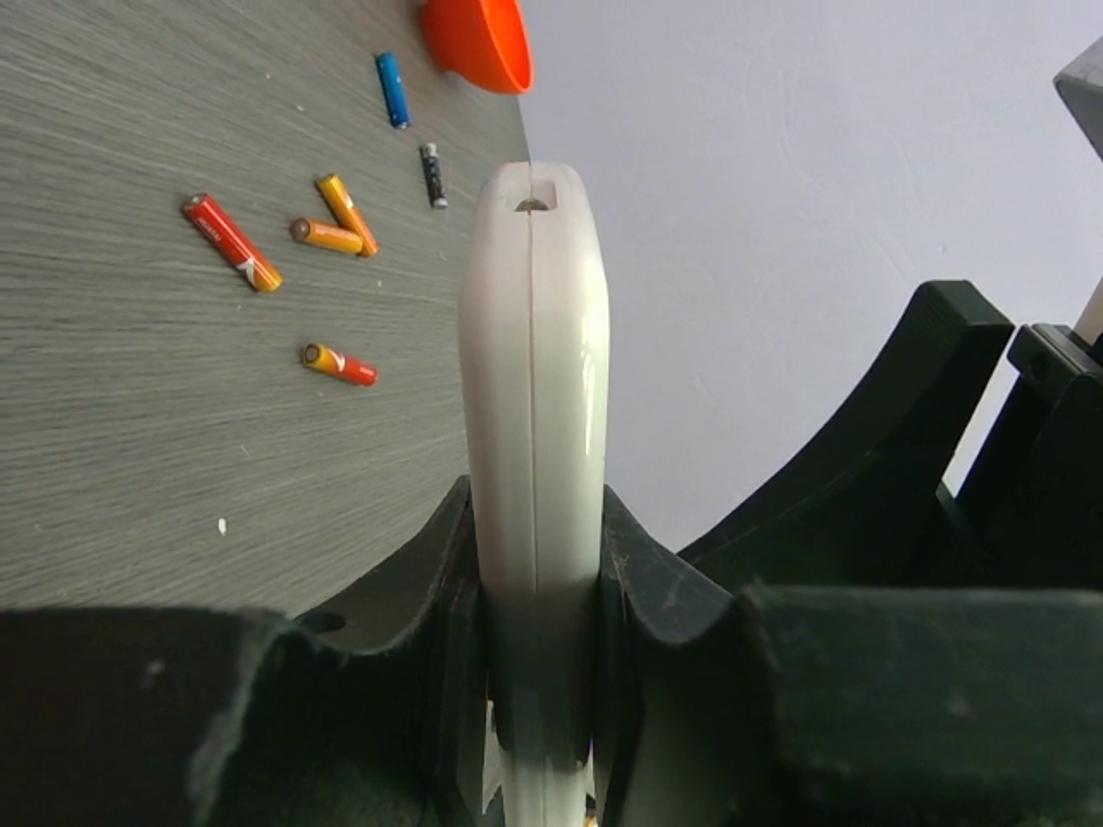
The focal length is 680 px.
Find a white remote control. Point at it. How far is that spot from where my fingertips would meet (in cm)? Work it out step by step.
Where the fingertips would meet: pixel (537, 500), depth ≈ 14.9 cm
White remote control: pixel (535, 310), depth ≈ 7.4 cm
Ahead = object depth - fingertip depth = 7.4 - 14.9 = -7.5 cm
Right of the fingertips ≈ 0.1 cm
Down from the fingertips ≈ -3.0 cm
Distance = √(ahead² + right² + down²) = √((-7.5)² + 0.1² + (-3.0)²) = 8.1 cm
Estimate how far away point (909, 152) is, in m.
0.654
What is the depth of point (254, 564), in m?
0.238
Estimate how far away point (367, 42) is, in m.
0.400
